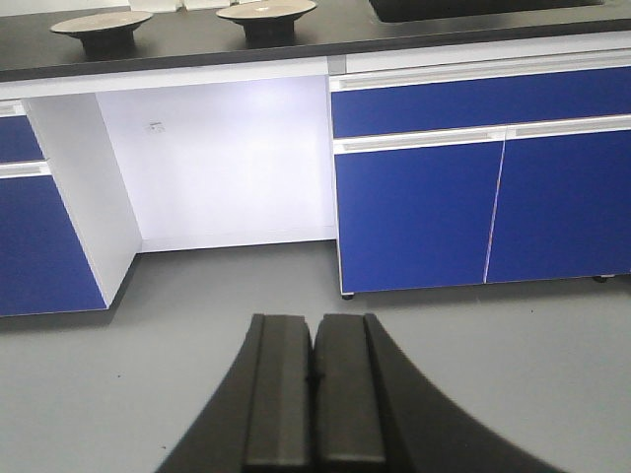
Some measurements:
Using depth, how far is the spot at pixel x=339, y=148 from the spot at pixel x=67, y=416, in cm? 90.7 cm
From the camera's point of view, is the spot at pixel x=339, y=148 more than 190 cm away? No
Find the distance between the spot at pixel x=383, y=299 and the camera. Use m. 1.425 m
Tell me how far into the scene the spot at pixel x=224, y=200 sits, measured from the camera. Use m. 1.599 m
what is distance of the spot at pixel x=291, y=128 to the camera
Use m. 1.468 m
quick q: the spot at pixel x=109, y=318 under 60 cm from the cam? No
